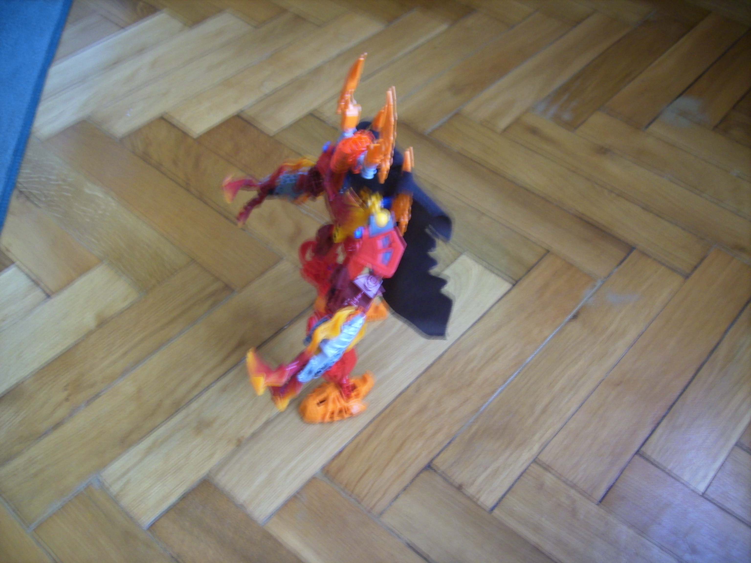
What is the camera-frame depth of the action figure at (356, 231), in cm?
43.9
